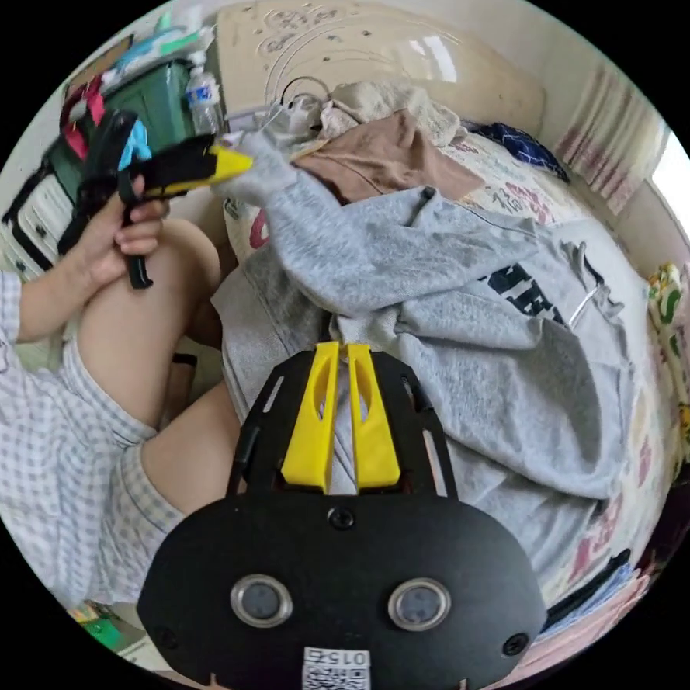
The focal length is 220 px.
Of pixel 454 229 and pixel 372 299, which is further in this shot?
pixel 454 229

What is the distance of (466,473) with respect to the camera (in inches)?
7.19

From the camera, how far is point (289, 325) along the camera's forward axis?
24.4cm

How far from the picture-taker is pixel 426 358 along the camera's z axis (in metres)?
0.217

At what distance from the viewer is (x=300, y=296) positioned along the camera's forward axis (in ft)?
0.847

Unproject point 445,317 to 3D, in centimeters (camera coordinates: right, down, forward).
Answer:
(12.3, -3.5, 25.2)

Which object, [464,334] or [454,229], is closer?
[464,334]

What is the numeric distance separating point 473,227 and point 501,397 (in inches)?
12.49

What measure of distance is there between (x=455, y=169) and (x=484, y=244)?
0.343 meters

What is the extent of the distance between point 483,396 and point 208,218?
0.708m

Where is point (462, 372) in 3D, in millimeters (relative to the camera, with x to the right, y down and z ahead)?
(128, 30, 219)

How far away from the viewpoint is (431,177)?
0.388m

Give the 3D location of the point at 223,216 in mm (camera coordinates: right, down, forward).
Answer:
(-328, -347, 480)

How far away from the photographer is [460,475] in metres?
0.181

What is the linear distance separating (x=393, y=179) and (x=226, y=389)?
0.468 meters

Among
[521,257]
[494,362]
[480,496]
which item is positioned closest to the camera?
[480,496]

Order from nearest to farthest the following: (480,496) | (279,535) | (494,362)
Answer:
(279,535), (480,496), (494,362)

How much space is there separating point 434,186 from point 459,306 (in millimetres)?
318

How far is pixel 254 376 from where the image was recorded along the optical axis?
22.3cm

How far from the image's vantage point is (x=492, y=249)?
0.996ft

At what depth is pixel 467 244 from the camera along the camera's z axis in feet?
1.030

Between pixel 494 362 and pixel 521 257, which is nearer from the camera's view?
pixel 494 362

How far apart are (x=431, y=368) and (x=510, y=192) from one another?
0.729 meters
